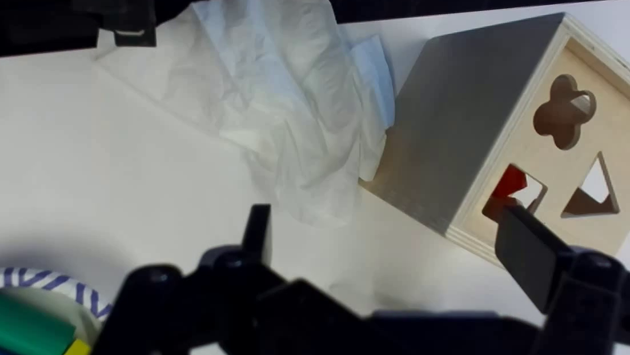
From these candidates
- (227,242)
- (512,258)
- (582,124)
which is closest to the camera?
(512,258)

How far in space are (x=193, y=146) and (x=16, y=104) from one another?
11.7 cm

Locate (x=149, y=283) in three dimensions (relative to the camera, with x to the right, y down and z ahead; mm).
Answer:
(-39, 25, 98)

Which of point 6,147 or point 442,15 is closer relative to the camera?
point 6,147

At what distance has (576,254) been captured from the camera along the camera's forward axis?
0.117 m

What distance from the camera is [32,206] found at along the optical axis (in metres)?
0.292

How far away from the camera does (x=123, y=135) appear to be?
0.981 feet

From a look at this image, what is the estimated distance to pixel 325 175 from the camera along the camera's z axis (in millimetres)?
348

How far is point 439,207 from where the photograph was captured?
26.4 cm

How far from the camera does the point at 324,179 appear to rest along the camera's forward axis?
34.9 cm

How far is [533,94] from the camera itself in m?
0.245

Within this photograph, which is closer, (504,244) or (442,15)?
(504,244)

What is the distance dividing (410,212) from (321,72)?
0.130 m

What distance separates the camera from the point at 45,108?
0.280 meters

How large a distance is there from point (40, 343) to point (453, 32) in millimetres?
378

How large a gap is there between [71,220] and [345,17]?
3.526ft

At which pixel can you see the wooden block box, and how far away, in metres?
(462, 114), 0.287 metres

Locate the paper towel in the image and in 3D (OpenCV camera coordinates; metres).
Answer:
(290, 96), at (-0.019, -0.062, 0.323)

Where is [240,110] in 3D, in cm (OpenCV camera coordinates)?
(-5.7, -5.1, 31.6)
